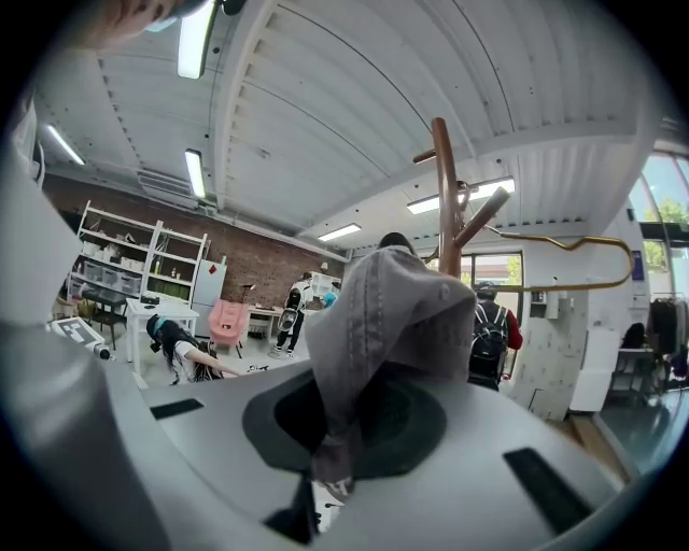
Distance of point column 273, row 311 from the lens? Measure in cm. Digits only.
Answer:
367.3
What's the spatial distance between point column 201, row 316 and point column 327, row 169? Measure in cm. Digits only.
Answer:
344.9
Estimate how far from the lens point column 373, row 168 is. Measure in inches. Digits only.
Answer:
70.3
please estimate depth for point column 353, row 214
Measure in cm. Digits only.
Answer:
302.5
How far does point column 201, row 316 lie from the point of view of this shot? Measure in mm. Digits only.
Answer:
2508
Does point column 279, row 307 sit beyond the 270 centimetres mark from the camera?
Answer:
yes
